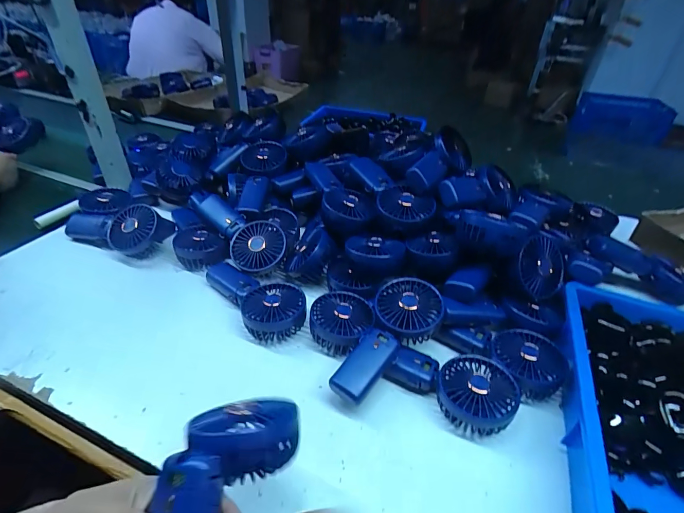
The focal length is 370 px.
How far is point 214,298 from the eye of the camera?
573 millimetres

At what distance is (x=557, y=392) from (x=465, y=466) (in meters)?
0.164

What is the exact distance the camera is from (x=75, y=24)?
2.078ft

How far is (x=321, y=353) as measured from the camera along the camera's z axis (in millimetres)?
491

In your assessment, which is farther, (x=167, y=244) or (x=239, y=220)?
(x=167, y=244)

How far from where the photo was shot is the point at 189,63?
221.2 cm

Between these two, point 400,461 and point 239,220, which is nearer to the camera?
point 400,461

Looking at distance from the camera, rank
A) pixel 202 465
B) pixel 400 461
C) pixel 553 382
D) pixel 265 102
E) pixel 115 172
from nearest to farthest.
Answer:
pixel 202 465
pixel 400 461
pixel 553 382
pixel 115 172
pixel 265 102

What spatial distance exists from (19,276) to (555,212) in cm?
87.4

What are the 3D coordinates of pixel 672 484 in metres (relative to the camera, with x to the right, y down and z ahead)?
(0.335, 0.231, 0.375)

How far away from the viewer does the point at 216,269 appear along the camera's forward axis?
1.930 feet

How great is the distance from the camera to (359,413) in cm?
42.5

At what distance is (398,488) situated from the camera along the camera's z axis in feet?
1.203

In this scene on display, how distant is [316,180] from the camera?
651 millimetres

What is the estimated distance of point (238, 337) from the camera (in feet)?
1.668

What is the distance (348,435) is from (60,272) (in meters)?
0.532

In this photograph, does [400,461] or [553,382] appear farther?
[553,382]

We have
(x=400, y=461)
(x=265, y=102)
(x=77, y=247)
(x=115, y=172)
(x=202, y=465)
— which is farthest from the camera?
(x=265, y=102)

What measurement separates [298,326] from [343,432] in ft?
0.511

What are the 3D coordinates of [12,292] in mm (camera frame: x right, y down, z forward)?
(-496, 54, 557)

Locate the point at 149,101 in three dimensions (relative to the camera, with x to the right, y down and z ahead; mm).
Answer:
(-723, -584, 1392)

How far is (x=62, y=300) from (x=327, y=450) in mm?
455

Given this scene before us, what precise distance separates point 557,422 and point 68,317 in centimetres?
66.2
